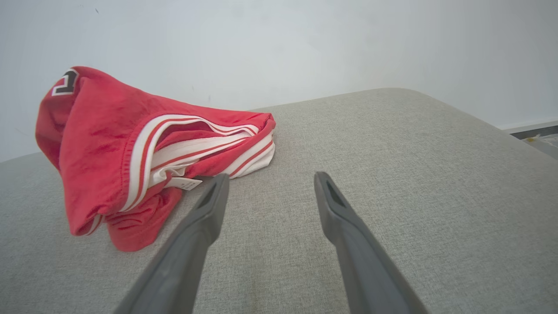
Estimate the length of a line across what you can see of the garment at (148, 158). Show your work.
True size ≈ 15.9 cm
Opposite edges: (126, 250), (164, 98)
Size in pixels = sqrt((164 - 126)^2 + (250 - 98)^2) = 157 px
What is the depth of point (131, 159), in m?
0.176
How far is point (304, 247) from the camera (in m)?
0.179
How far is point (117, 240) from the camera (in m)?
0.187
